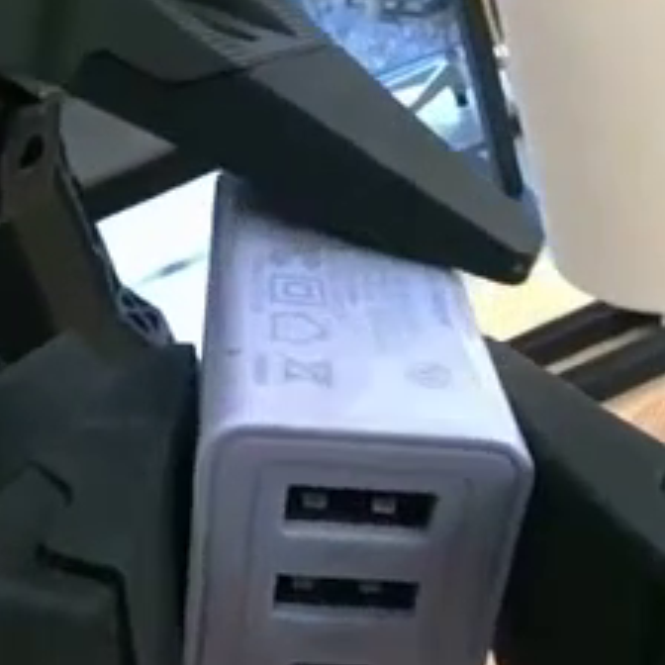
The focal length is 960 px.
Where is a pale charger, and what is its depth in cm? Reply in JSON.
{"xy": [333, 319], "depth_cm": 8.8}
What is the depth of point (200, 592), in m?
0.078
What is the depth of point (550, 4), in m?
0.359
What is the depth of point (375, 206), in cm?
10.0
